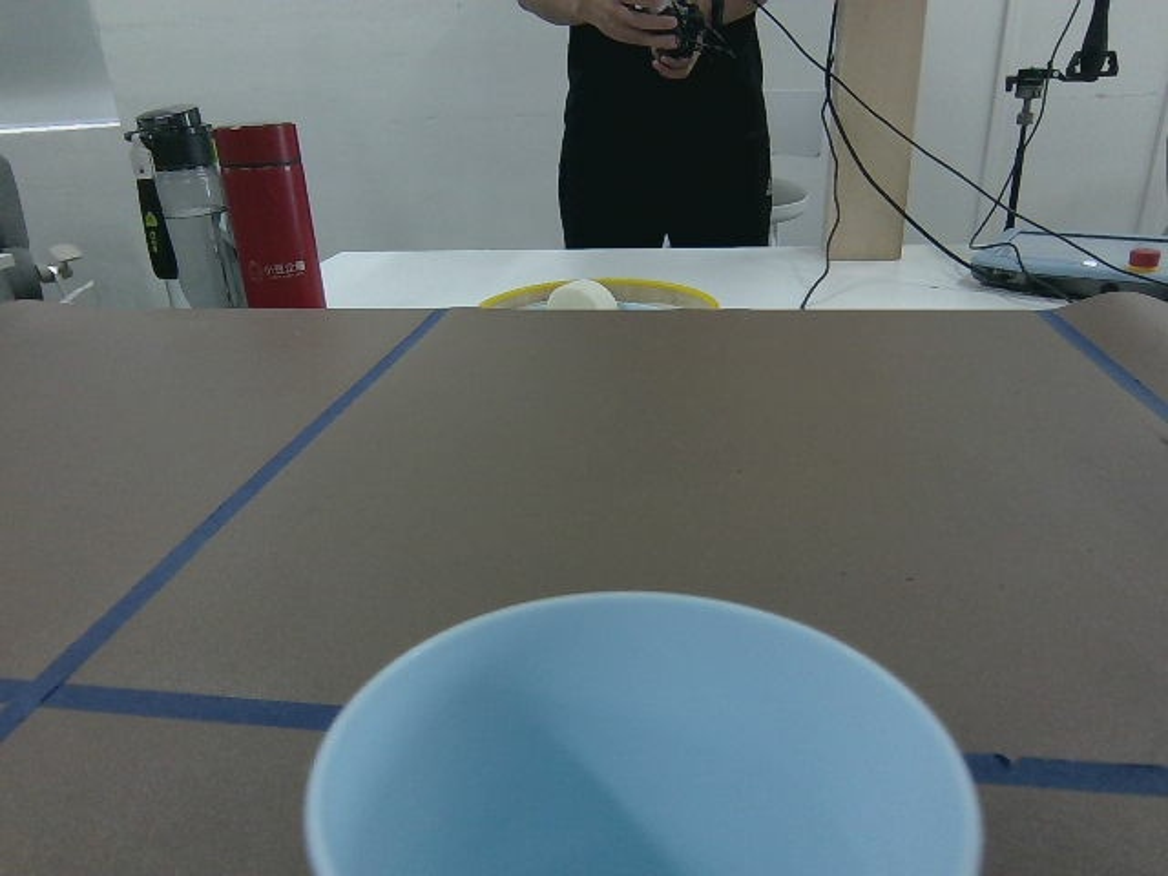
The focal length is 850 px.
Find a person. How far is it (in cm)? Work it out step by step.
Position in the image: (657, 110)
Edges: (564, 124), (766, 122)
Apparent size = sqrt((766 - 564)^2 + (124 - 122)^2) = 202 px
Real size: about 36.3 cm
Distance from the camera = focal length * real size / apparent size = 850 * 36.3 / 202 = 152.7 cm
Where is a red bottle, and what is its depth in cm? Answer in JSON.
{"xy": [267, 218], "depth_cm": 68.0}
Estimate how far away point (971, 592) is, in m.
0.276
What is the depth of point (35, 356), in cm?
55.6
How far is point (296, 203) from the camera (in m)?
0.691
